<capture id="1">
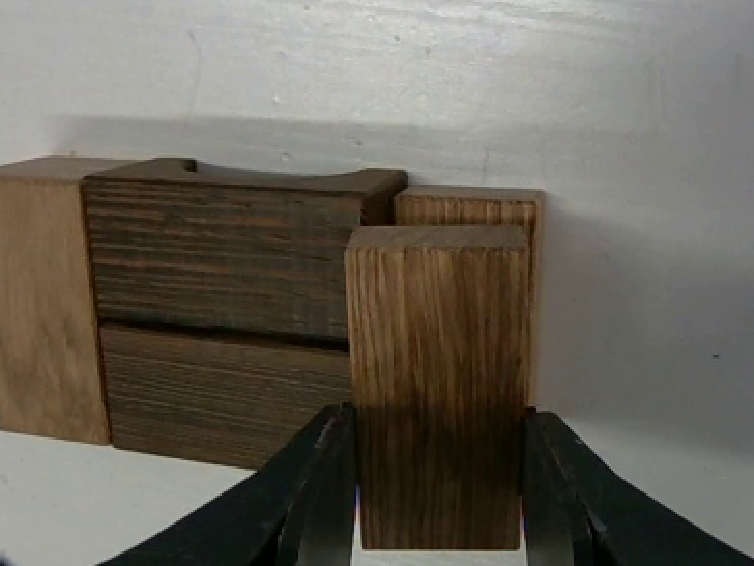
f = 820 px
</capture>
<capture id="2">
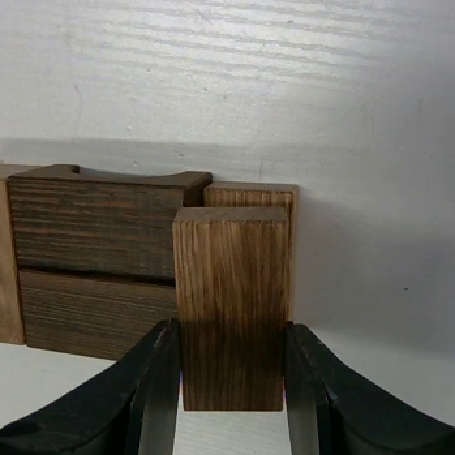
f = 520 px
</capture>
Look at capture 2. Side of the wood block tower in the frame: left.
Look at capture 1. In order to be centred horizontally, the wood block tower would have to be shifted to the right.
